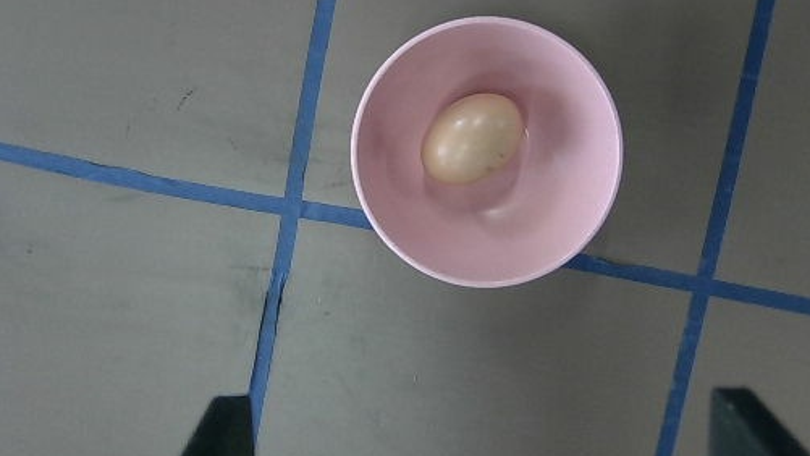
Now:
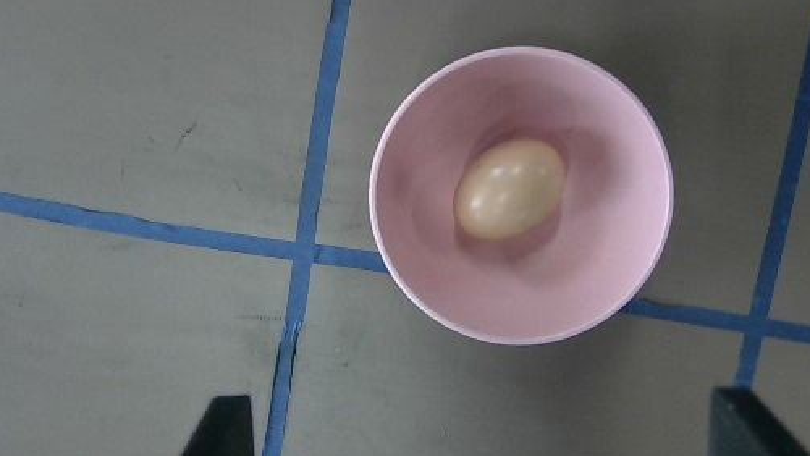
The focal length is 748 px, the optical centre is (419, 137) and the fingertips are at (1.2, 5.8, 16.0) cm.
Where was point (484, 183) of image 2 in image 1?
[449, 132]
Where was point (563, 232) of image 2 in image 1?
[522, 182]
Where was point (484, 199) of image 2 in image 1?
[448, 147]
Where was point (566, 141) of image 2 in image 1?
[525, 99]
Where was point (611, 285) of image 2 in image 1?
[566, 233]
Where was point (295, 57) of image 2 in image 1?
[288, 28]
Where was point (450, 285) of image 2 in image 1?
[422, 233]
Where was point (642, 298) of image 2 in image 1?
[597, 256]
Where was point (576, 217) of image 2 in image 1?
[534, 169]
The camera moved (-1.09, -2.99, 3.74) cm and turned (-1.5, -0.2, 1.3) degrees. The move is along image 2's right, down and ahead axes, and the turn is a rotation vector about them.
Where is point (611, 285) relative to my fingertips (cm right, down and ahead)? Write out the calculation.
Same point in image 1: (566, 233)
Lens distortion: small
Without the rotation = (566, 233) rotated by (1.5, 0.2, -1.3) degrees = (570, 210)
Parallax in y = 210 - 285 = -75 px
Pixels from centre = 210 - 137 = 73 px
Depth = (focal length × move down - pixels from centre × move ahead) / parallax = (748 × (-2.99) - 73 × 3.74) / (-75) = (-2236.52 - 273.02) / (-75) = -2509.54 / (-75) = 33.5 cm
Right of the camera = (x - centre x) × depth / focal length = (611 - 419) × 33.5 / 748 = 8.6 cm
Down from the camera = (y - centre y) × depth / focal length = (285 - 137) × 33.5 / 748 = 6.6 cm
From the fingertips = (right, down, depth) - fingertips = (8.6, 6.6, 33.5) - (1.2, 5.8, 16.0) = (7.4, 0.8, 17.5) cm
Is that point where the fingertips would close? no
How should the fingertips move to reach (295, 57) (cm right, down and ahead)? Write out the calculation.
Same point in image 1: (288, 28)
Lens distortion: small
Without the rotation = (288, 28) rotated by (1.5, 0.2, -1.3) degrees = (287, 11)
Parallax in y = 11 - 57 = -46 px
Pixels from centre = 11 - 137 = -126 px
Depth = (focal length × move down - pixels from centre × move ahead) / parallax = (748 × (-2.99) - (-126) × 3.74) / (-46) = (-2236.52 - (-471.24)) / (-46) = -1765.28 / (-46) = 38.4 cm
Right of the camera = (x - centre x) × depth / focal length = (295 - 419) × 38.4 / 748 = -6.4 cm
Down from the camera = (y - centre y) × depth / focal length = (57 - 137) × 38.4 / 748 = -4.1 cm
From the fingertips = (right, down, depth) - fingertips = (-6.4, -4.1, 38.4) - (1.2, 5.8, 16.0) = (-7.6, -9.9, 22.4) cm
Is that point where the fingertips would close? no
